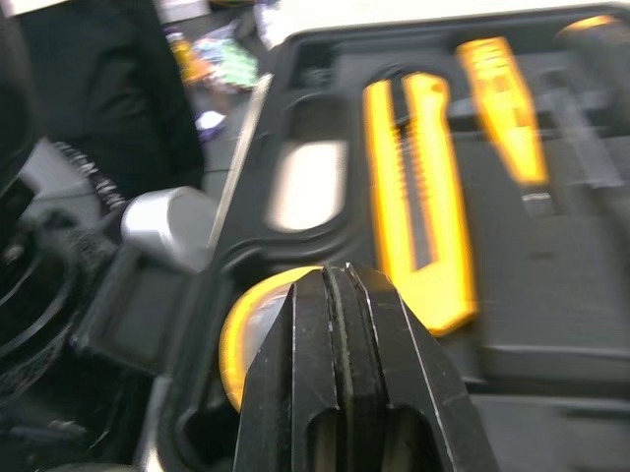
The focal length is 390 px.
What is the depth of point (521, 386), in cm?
10.4
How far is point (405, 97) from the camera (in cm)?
17.9
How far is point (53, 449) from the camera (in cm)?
22.6
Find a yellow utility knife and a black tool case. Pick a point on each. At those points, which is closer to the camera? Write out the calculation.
Yellow utility knife: pixel (423, 245), depth ≈ 12.8 cm
Black tool case: pixel (541, 358), depth ≈ 10.6 cm
Comparison: 10.6 < 12.8
Answer: black tool case
